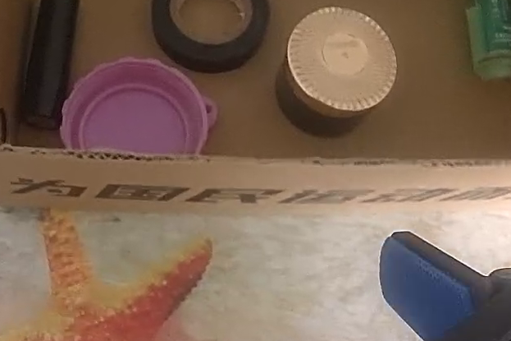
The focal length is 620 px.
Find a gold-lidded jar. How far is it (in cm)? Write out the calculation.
Position in the image: (336, 66)
Edge pixels: (286, 115), (377, 24)
Apparent size = sqrt((377 - 286)**2 + (115 - 24)**2) = 129 px
Real size ~ 6.6 cm
Depth = focal length * real size / apparent size = 620 * 6.6 / 129 = 31.7 cm
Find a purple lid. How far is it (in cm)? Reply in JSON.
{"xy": [136, 115], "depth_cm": 31.5}
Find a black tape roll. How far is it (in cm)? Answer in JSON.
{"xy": [210, 17], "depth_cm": 34.5}
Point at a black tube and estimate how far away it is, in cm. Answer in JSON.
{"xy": [50, 55], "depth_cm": 31.2}
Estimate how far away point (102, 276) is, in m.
0.29
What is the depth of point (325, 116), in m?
0.30
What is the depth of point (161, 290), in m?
0.29
